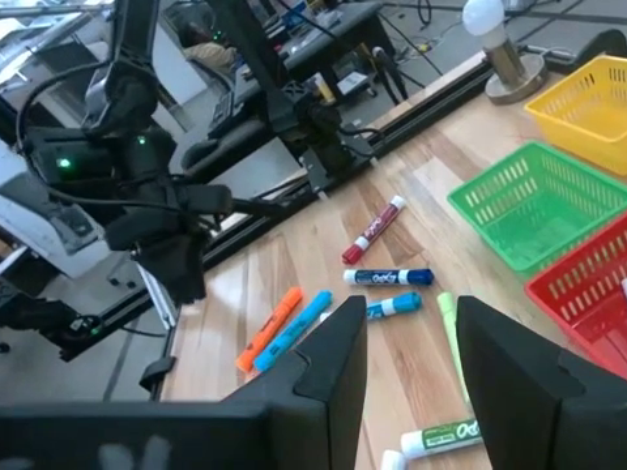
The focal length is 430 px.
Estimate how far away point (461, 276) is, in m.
0.443
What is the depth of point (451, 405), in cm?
34.5
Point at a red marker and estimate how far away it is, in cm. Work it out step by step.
Pixel: (350, 256)
Edge pixels: (344, 263), (403, 198)
Apparent span = sqrt((403 - 344)^2 + (263 - 198)^2) = 88 px
True span ≈ 12.4 cm
Depth = focal length * true span / apparent span = 430 * 12.4 / 88 = 60.6 cm
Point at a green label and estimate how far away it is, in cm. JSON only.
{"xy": [446, 435], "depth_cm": 31.1}
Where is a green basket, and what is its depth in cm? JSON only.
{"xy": [540, 201], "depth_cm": 46.1}
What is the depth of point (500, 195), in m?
0.465
